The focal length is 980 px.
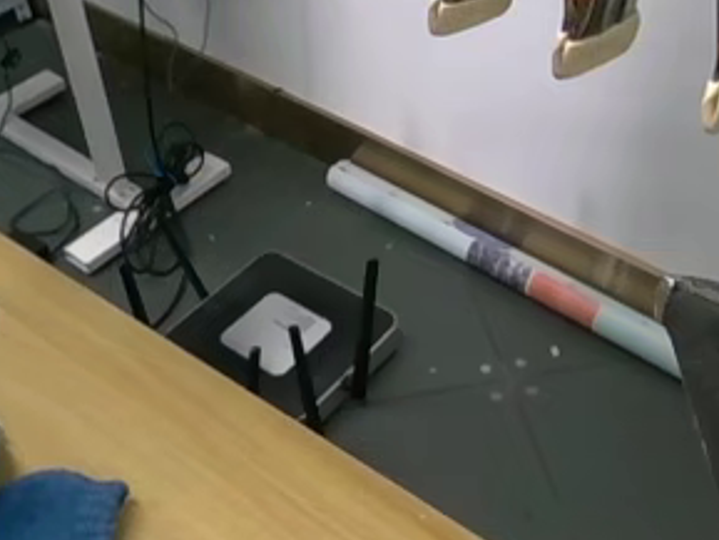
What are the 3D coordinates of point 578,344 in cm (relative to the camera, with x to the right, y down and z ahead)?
(26.9, 9.1, 126.0)

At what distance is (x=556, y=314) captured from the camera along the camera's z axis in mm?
1294

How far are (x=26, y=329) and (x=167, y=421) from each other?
95 millimetres

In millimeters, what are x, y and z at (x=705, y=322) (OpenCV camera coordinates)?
(35, 5, 103)

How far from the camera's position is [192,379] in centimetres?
41.7

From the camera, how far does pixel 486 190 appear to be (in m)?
1.295

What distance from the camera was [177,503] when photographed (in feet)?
1.225

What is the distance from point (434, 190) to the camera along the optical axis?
1.359m

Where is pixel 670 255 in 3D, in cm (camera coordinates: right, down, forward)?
(36.0, -2.0, 118.7)

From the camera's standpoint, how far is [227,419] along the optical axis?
401 mm

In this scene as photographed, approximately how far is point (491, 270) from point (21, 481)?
3.247ft

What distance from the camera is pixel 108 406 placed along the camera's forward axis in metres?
0.409

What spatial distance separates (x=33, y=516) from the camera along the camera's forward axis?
0.355 m

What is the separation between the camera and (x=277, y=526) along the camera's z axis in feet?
1.196
